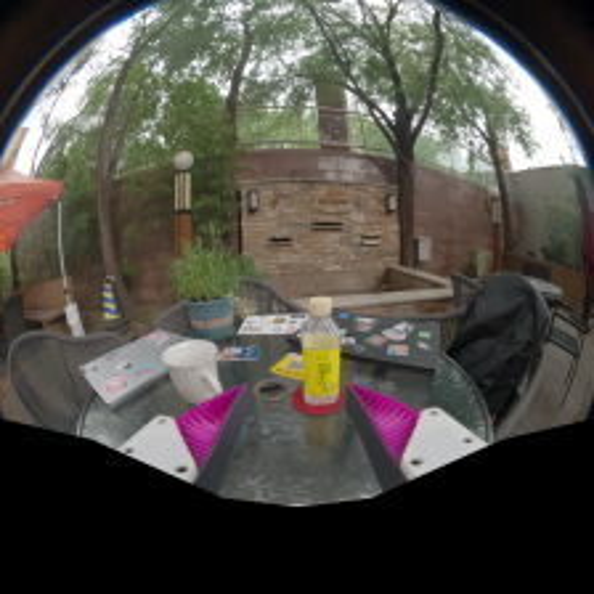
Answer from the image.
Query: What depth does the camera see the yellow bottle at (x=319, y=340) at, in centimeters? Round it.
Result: It's roughly 27 centimeters from the lens.
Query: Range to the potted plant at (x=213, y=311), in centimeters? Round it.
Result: 53 centimeters from the camera.
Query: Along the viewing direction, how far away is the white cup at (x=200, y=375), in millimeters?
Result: Roughly 275 millimeters.
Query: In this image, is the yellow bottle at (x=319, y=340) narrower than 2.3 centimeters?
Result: No.
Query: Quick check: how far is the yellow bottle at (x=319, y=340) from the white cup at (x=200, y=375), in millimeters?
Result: Roughly 164 millimeters in a straight line.
